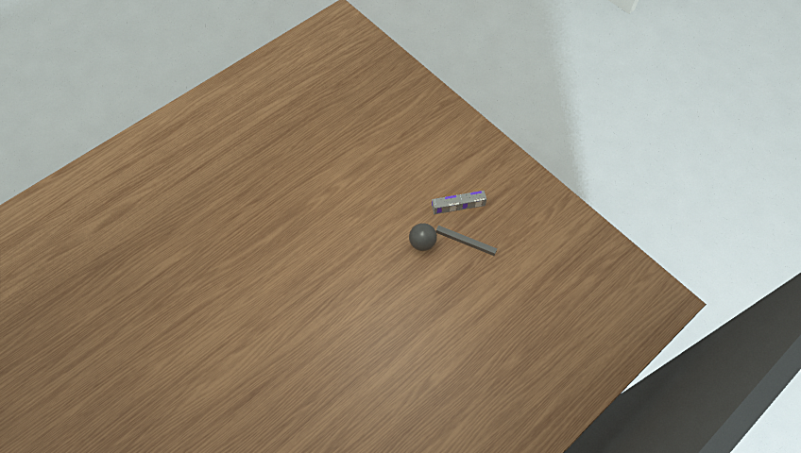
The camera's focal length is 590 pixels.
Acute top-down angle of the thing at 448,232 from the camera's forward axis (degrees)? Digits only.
64
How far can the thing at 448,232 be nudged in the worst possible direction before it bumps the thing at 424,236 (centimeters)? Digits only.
1.1
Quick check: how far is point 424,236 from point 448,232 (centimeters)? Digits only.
7.1
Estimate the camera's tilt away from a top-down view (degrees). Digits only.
28
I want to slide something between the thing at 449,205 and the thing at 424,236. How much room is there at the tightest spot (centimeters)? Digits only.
4.2
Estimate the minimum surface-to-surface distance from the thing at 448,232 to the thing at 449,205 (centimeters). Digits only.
3.2
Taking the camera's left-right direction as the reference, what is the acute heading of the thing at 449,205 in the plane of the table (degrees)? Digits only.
11
